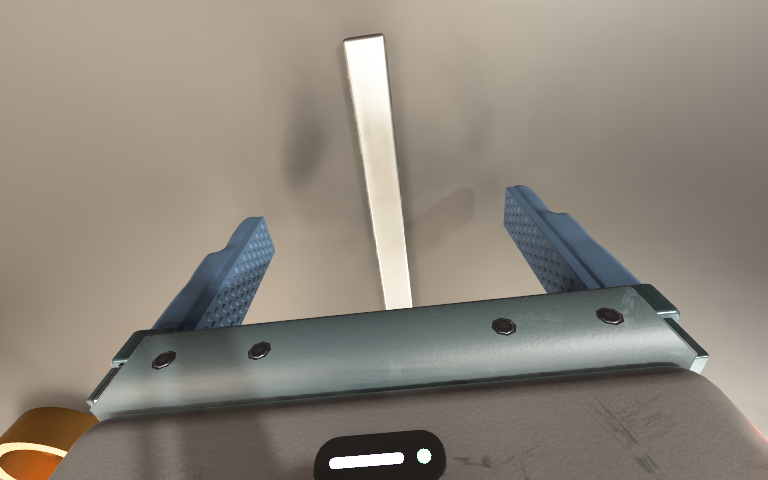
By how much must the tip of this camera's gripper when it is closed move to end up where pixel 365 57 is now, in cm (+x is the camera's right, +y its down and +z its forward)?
(-0.8, -6.7, -1.9)

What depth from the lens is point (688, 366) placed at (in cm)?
6.1

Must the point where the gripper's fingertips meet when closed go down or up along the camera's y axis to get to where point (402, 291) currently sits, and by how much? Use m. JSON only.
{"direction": "down", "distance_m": 0.040}

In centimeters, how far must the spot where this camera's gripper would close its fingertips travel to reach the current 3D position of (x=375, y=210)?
1.9

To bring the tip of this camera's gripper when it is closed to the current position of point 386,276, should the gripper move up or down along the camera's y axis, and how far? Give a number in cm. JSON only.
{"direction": "down", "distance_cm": 3.1}

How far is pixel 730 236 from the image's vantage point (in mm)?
202

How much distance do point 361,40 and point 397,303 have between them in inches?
5.59

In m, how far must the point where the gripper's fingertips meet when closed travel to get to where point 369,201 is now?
0.020

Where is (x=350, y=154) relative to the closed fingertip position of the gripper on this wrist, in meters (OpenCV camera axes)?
(-0.017, -0.034, 0.010)

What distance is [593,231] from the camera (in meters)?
0.199

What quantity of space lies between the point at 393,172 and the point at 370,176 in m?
0.012

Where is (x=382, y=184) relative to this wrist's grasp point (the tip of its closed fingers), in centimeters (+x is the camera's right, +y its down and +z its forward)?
(-0.1, -1.9, 1.0)

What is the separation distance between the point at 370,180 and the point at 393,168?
13 mm

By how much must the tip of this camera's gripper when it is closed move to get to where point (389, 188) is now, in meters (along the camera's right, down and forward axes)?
(0.002, -0.017, 0.012)

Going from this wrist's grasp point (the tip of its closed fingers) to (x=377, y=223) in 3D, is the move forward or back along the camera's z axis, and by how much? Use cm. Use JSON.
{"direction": "forward", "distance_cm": 2.2}

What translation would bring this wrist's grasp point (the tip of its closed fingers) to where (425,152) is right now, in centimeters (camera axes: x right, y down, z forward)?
(2.0, -3.5, 1.0)

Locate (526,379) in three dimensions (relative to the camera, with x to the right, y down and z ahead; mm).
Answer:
(25, 24, 60)

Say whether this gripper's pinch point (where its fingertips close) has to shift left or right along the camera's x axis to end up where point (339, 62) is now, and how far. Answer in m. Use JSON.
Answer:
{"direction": "left", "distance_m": 0.020}

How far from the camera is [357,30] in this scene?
0.147 meters

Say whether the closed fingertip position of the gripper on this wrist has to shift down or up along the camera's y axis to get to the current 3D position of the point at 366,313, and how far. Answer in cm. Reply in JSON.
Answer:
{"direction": "down", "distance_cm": 2.6}
